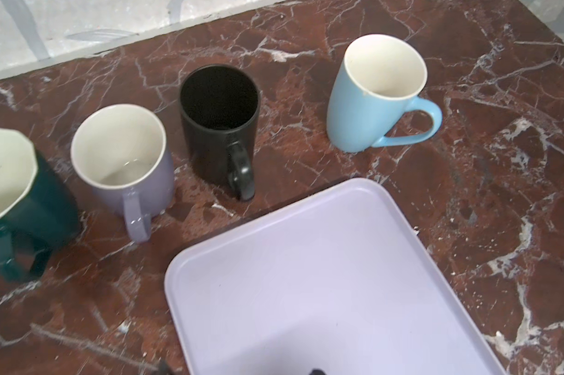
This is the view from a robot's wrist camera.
[request] Should the lavender mug at 121,158 be slid right or left to be centred horizontally, assuming the camera doesn't move?
Options: left | right
[reply] right
[request] Estimate the width of the black mug at 219,100: is it above 5 centimeters?
Options: No | Yes
[reply] Yes
[request] Looking at the frame, which way is the black mug at 219,100 from the lavender mug at 121,158, up or down?
Options: up | down
[reply] up
[request] In the camera view, which way is the lavender mug at 121,158 from the black mug at 219,100: left or right?
Options: left | right
[reply] left
